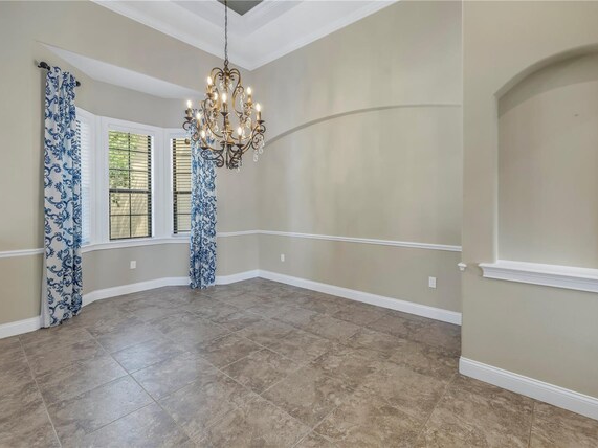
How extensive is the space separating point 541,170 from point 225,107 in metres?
2.80

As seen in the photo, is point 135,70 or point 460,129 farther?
point 135,70

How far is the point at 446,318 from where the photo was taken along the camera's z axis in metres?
3.48

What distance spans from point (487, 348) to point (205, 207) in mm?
4317

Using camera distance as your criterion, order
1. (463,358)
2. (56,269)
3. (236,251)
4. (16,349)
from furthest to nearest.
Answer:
1. (236,251)
2. (56,269)
3. (16,349)
4. (463,358)

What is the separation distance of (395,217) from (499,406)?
2347mm

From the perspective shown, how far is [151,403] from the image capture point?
7.16ft

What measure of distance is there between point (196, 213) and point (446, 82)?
4.09m

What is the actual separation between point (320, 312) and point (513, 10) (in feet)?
11.8

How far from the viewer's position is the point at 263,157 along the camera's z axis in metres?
5.68

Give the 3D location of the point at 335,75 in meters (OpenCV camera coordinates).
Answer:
(0.56, -2.22, 4.35)

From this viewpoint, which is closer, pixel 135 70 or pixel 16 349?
pixel 16 349

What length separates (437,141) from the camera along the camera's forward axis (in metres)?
3.47

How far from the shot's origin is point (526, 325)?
7.00 feet

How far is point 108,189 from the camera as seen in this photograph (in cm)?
472

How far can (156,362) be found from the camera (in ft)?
9.04

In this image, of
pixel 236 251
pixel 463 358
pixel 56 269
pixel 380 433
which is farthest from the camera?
pixel 236 251

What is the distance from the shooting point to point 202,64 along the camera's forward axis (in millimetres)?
4896

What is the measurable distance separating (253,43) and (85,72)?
250 cm

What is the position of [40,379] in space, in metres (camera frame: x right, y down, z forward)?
(-2.14, 1.29, 2.53)

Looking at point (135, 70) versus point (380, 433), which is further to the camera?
point (135, 70)

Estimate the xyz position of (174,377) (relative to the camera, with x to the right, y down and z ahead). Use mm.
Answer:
(-1042, 1292, 2514)

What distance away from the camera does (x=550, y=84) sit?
81.9 inches
